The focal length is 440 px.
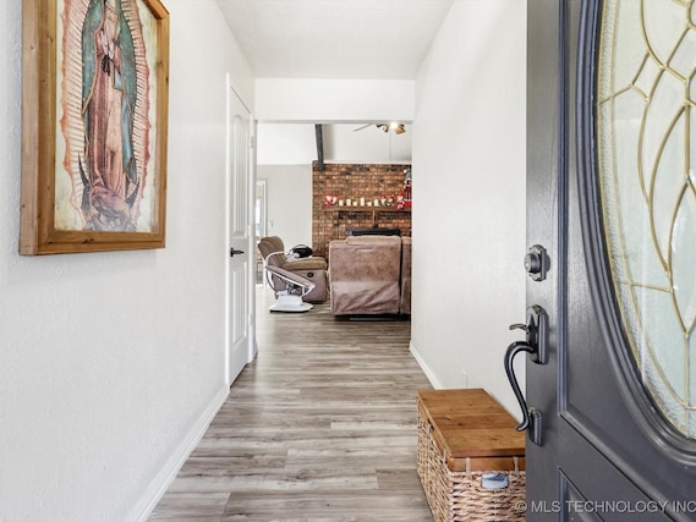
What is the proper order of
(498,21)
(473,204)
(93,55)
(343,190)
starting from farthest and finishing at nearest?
(343,190) > (473,204) > (498,21) > (93,55)

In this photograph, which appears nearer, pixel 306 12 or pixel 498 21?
pixel 498 21

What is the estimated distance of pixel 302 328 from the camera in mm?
4783

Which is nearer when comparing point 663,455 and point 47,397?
point 663,455

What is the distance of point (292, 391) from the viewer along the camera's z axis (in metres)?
2.84

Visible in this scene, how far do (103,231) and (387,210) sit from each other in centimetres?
875

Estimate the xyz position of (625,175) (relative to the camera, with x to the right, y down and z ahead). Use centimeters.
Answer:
(36, -11, 57)

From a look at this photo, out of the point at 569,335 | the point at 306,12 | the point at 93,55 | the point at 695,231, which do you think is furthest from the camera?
the point at 306,12

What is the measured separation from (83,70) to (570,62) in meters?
1.15

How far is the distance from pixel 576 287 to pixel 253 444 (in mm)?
1889

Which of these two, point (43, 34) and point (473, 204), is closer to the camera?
point (43, 34)

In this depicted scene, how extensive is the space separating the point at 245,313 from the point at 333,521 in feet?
6.77

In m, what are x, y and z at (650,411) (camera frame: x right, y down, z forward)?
(0.34, 0.17, 0.50)

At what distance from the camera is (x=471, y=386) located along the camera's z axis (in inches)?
83.1

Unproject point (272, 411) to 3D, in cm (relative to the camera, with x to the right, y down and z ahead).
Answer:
(-44, 87, 253)

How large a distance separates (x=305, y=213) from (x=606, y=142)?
961 cm

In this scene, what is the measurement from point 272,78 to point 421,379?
2788 mm

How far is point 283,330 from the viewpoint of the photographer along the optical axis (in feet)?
15.3

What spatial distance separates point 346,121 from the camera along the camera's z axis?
3.95 metres

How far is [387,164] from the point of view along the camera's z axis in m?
9.77

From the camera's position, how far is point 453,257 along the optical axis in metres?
2.52

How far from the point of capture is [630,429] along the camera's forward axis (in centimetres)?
52

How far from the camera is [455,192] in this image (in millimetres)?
2479
